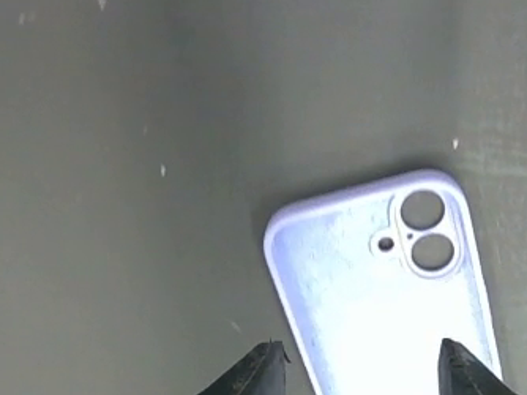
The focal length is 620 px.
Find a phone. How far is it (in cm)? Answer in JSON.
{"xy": [373, 263], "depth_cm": 23.5}
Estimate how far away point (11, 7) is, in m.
0.195
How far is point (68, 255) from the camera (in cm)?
23.4
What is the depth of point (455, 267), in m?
0.237
